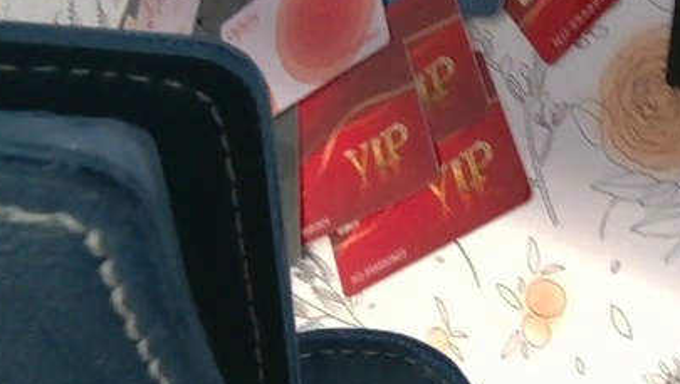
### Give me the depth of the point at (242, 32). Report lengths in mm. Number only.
316

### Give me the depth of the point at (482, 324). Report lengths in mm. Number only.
217

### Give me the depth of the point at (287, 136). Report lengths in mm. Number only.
288

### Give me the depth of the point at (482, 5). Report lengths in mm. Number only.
226

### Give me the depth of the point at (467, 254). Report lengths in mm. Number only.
224

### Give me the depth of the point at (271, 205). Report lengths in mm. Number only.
64

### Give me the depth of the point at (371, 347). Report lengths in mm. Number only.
99

